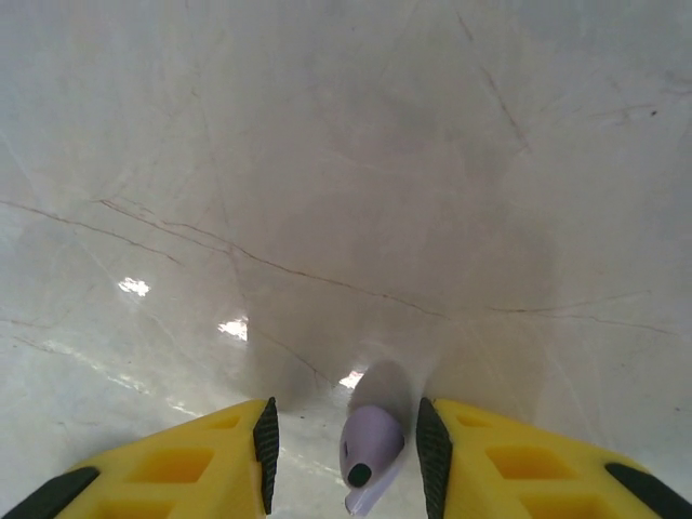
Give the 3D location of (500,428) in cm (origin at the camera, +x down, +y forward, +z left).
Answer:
(2.9, 7.3, -2.7)

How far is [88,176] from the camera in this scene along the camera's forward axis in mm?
86

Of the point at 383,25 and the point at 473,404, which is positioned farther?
the point at 473,404

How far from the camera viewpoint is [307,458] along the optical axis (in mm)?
103

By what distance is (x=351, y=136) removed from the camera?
2.91 inches

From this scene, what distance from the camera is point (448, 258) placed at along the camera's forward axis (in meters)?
0.079

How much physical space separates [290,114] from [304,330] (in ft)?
0.142

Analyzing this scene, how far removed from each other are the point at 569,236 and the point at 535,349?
0.92 inches

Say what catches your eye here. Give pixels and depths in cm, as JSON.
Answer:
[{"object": "lilac earbud", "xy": [372, 438], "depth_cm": 8.7}, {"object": "pale table", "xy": [324, 162], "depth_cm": 7.6}]

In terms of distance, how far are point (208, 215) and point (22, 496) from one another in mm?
117

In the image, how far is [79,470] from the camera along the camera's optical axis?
0.203 feet

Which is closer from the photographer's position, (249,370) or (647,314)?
(647,314)

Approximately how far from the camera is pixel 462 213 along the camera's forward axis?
75 millimetres

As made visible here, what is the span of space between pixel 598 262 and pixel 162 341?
3.60 inches

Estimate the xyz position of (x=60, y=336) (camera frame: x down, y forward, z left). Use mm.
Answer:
(18, 103, 69)

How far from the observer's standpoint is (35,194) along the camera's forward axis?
0.089 m

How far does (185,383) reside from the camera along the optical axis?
0.332ft
